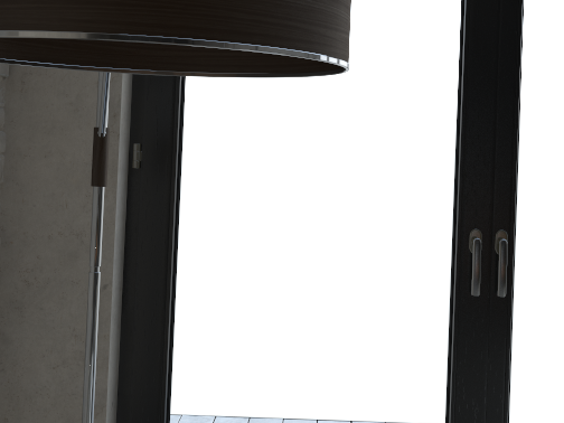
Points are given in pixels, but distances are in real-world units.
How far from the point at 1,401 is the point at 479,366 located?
56.9 inches

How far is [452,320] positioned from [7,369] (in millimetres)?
1354

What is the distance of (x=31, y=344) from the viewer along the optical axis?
3052 mm

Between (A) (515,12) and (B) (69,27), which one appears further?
(A) (515,12)

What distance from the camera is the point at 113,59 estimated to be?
157 centimetres

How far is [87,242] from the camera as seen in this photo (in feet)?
9.92

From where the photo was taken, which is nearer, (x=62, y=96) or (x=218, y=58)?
(x=218, y=58)

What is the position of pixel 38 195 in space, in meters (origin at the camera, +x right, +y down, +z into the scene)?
(-0.72, -0.05, 3.02)

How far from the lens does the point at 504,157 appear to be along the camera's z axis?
3069mm

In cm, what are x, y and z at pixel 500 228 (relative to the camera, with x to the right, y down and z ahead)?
(69, 5, 309)

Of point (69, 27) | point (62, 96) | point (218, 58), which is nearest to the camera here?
point (69, 27)

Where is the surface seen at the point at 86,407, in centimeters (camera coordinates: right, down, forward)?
(-50, 51, 269)

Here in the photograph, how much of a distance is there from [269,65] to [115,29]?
1.70 feet

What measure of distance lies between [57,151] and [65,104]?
5.6 inches

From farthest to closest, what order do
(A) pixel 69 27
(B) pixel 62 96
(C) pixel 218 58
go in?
(B) pixel 62 96 → (C) pixel 218 58 → (A) pixel 69 27

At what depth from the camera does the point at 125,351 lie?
10.4 ft

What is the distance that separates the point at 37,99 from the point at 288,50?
203 cm

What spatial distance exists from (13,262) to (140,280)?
38 centimetres

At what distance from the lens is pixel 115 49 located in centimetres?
157

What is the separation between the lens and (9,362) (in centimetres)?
306

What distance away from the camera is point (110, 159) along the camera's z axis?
9.85 feet

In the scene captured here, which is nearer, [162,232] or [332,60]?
[332,60]

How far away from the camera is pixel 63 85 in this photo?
2.99 metres
